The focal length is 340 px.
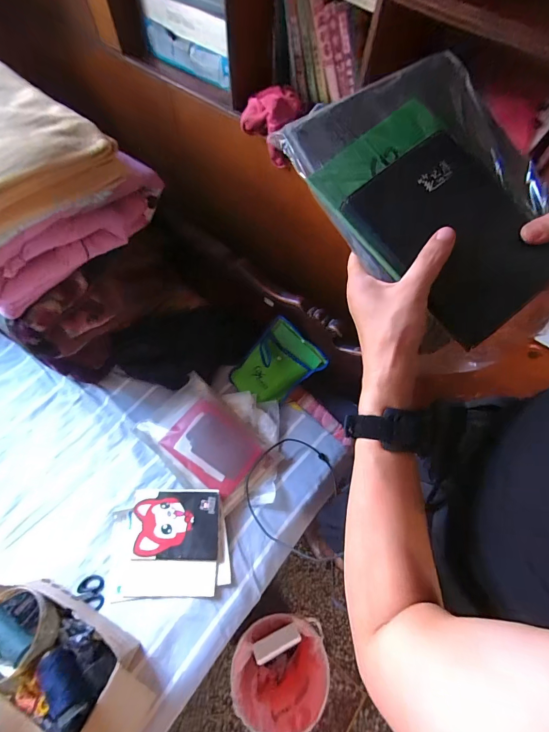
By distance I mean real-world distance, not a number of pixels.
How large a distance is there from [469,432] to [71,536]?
862 mm

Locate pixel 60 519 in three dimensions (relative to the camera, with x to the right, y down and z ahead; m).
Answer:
(-0.499, 0.359, 0.798)

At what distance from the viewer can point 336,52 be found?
63.7 cm

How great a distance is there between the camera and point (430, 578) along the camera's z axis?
256 mm

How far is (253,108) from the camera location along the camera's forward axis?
69.0cm

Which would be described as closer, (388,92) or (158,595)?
(388,92)

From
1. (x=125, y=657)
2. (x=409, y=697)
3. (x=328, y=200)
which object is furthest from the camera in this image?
(x=125, y=657)

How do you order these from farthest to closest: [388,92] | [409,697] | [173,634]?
1. [173,634]
2. [388,92]
3. [409,697]

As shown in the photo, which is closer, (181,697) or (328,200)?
(328,200)

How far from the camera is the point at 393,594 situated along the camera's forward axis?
0.25 meters

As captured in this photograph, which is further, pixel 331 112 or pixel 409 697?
pixel 331 112

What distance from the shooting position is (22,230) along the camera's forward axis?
0.63 meters

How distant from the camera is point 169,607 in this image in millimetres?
724

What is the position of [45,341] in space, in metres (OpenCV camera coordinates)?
(-0.517, -0.056, 0.773)

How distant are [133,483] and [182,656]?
1.214ft

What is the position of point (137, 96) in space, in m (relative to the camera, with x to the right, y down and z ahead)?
(-0.367, -0.722, 0.916)

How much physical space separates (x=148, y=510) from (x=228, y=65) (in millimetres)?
985

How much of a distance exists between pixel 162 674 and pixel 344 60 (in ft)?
4.11

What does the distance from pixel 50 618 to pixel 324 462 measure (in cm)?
62.7

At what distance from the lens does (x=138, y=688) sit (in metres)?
0.62

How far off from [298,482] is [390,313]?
0.64 meters

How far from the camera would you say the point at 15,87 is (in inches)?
27.04

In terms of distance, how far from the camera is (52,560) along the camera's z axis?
76.0 cm
